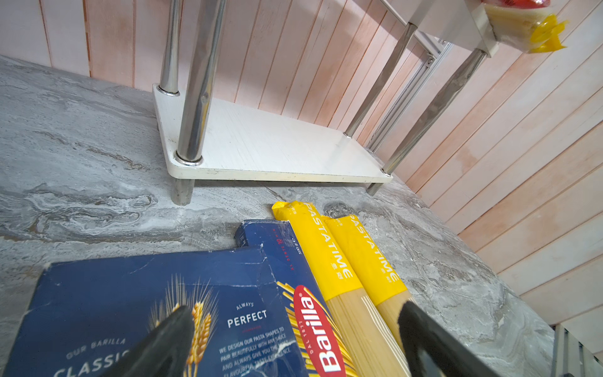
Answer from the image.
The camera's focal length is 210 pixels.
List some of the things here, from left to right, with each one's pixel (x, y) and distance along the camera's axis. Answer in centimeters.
- blue pasta box: [82, 318]; 11.2 cm
- white metal shelf rack: [203, 137]; 22.9 cm
- blue pasta box: [320, 342]; 18.7 cm
- yellow spaghetti package: [373, 350]; 22.0 cm
- yellow spaghetti package: [384, 287]; 29.7 cm

